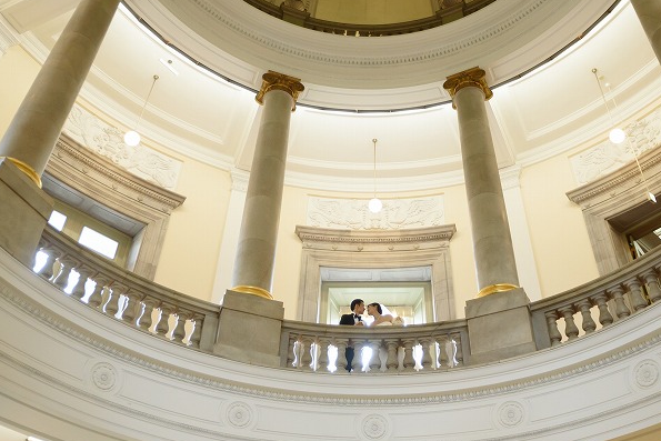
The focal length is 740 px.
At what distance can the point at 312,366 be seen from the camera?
30.3 ft

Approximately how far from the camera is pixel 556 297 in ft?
28.4

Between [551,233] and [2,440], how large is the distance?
9.20 m

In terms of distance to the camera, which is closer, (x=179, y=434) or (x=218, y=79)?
(x=179, y=434)

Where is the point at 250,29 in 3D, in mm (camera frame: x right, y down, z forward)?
(-1465, -3538, 13476)

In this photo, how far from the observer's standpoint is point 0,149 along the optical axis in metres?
8.33

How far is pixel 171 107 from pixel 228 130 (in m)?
1.17

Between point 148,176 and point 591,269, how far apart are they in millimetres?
8058

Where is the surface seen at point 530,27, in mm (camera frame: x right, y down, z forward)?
(3543, -3429, 12752)

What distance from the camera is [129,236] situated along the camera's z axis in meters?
13.4

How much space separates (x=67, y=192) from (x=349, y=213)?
5.32m

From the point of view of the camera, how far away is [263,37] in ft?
44.4

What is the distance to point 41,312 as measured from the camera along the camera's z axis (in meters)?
7.36

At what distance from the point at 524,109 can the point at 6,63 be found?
933 cm

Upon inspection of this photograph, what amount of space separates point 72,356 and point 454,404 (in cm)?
413

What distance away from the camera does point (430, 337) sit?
922 centimetres

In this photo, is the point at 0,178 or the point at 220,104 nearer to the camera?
the point at 0,178

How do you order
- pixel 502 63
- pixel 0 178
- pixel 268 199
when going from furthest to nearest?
pixel 502 63 > pixel 268 199 > pixel 0 178

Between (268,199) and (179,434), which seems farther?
(268,199)

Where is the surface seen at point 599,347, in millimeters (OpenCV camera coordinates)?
(2863, 1336, 7806)

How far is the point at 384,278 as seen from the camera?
1398 centimetres

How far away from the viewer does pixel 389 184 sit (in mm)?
15167

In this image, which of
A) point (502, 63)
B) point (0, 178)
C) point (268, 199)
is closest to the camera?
point (0, 178)
